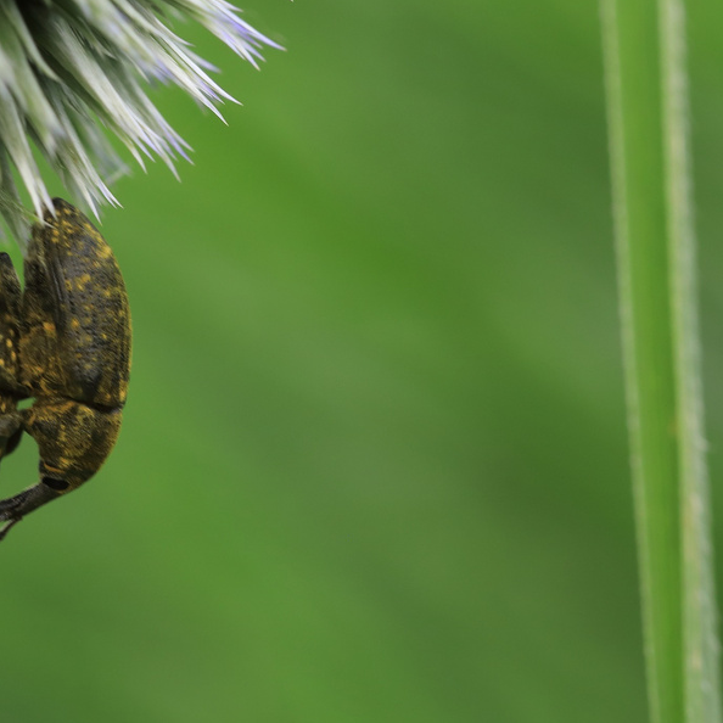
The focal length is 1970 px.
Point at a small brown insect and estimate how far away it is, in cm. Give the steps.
Pixel: (59, 360)
Edge pixels: (11, 530), (78, 211)
Size in the image = sqrt((78 - 11)**2 + (530 - 211)**2) = 326 px
Physical size ~ 1.3 cm
Depth = focal length * physical size / size in the image = 1970 * 1.3 / 326 = 7.9 cm
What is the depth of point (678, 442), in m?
0.07
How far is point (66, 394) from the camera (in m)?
0.08
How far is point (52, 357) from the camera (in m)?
0.08
